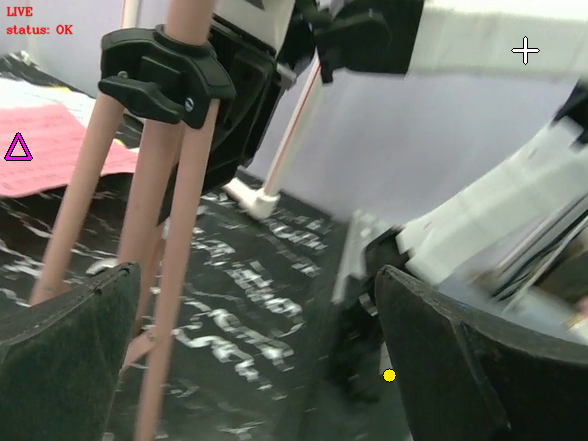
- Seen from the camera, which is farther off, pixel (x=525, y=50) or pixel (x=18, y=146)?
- Pixel (x=18, y=146)
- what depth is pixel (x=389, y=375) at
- 51.5 centimeters
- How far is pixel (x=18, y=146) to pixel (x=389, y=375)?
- 60.3 centimeters
